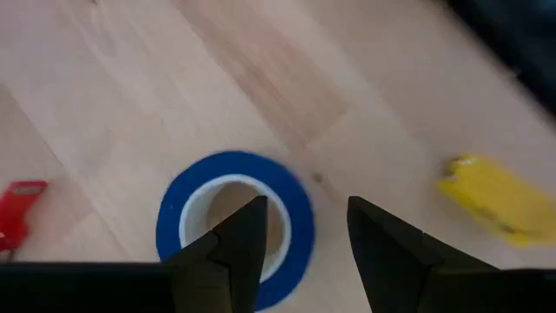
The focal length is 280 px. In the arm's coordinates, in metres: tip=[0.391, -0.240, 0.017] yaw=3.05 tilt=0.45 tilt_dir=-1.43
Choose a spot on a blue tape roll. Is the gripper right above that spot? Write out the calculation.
Blue tape roll: at (230, 162)
Where the gripper would land: (306, 208)
Error right in the picture ≈ -0.030 m
Error up in the picture ≈ 0.018 m
Picture right, in the arm's axes = (cos(yaw), sin(yaw)) = (cos(3.05), sin(3.05)) = (-0.996, 0.091)
Picture up, in the arm's axes = (-sin(yaw), cos(yaw)) = (-0.091, -0.996)
Move = error right × picture right + error up × picture up = -0.030 × (-0.996, 0.091) + 0.018 × (-0.091, -0.996) = (0.028, -0.021) m
Target = tip + move = (0.391, -0.240) + (0.028, -0.021) = (0.419, -0.261) m
Length of the move = √(0.028² + (-0.021)²) = 0.035 m
Lined up (within 0.02 m)? 0.035 ≥ 0.02, so no
